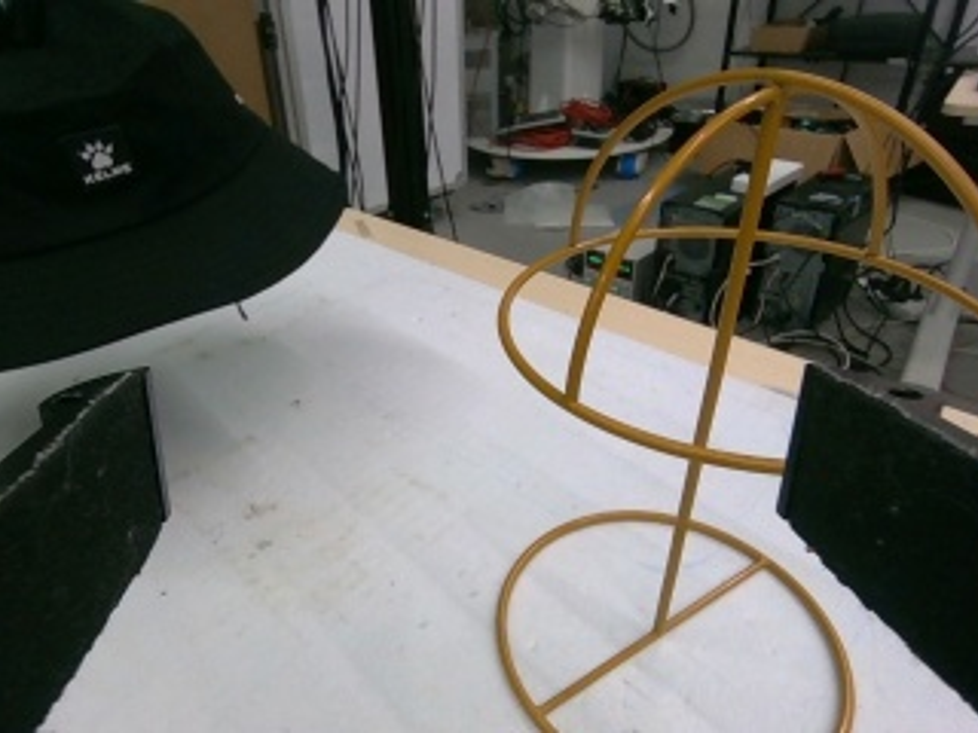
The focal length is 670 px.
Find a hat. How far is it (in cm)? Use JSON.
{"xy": [96, 203], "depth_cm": 34.4}
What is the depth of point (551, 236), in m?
2.523
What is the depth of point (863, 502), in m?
0.072
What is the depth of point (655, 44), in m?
3.287
